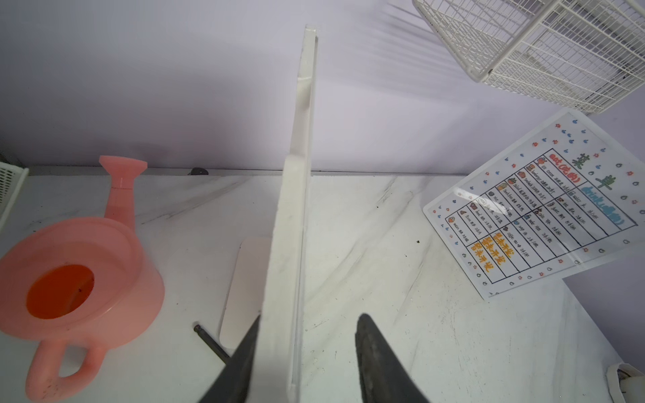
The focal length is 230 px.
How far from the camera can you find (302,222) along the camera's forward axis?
8.1cm

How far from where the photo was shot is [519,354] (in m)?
0.44

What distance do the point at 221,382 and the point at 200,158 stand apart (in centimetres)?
42.0

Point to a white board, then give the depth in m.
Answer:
(292, 209), 0.080 m

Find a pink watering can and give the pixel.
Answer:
(115, 241)

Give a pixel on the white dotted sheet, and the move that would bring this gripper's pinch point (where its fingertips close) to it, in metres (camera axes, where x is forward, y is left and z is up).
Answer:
[538, 206], offset (0.325, -0.411, 0.036)

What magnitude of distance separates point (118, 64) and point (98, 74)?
2.8cm

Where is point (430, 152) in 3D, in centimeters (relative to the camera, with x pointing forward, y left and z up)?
(61.2, -30.5, 11.6)

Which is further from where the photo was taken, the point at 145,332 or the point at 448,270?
the point at 448,270

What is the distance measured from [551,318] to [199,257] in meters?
0.77

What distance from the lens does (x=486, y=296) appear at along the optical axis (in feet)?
1.57

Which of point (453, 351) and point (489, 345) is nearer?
point (453, 351)

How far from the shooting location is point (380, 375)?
0.210 feet

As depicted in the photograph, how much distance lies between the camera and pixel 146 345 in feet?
0.87

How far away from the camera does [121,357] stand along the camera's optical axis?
25.4 centimetres

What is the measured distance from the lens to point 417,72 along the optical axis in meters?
0.40

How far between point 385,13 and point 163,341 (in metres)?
0.49

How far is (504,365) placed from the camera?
0.42m

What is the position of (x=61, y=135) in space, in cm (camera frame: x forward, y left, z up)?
(31.9, 36.4, 8.4)
